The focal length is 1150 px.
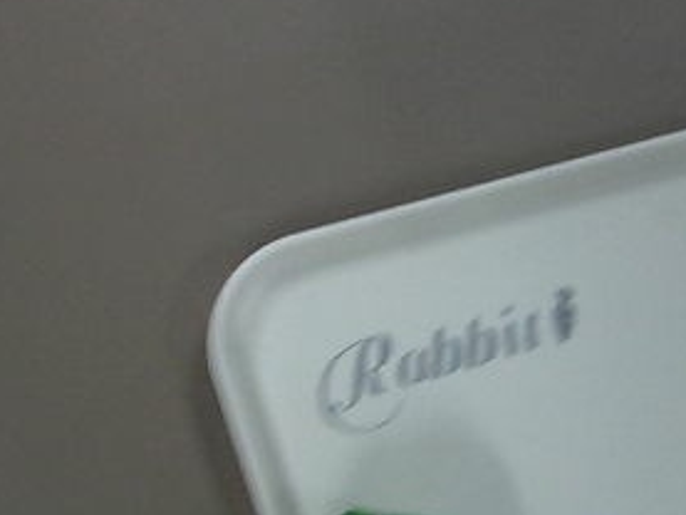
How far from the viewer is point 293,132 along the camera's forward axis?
0.363 meters

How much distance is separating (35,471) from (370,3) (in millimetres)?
181

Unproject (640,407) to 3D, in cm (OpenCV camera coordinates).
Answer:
(9.1, 4.6, 36.6)

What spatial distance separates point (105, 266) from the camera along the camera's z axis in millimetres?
343

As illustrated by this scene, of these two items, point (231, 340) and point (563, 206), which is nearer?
point (231, 340)

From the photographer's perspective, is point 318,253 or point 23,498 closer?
point 23,498

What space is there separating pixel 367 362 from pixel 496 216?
6.2cm

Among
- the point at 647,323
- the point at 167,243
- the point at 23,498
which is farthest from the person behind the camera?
the point at 647,323

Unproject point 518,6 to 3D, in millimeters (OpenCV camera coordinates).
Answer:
(57, -82, 387)

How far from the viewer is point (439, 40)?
0.379 metres

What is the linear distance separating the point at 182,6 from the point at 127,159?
5.3 cm

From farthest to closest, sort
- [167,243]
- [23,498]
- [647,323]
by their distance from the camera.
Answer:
[647,323] > [167,243] > [23,498]

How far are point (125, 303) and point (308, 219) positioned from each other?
6.2 cm

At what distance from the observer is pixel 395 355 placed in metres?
0.354

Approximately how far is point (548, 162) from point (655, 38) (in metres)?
0.058

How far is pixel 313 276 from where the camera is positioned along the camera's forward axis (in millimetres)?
352

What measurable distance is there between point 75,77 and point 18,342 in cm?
8.4

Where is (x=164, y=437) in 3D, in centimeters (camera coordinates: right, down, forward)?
(-5.3, 5.3, 33.6)

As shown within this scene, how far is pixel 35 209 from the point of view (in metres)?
0.342

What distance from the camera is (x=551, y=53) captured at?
1.265 ft

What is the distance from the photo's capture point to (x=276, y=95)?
0.364 m

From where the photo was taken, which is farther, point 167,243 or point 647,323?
point 647,323

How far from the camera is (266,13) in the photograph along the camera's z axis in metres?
0.369
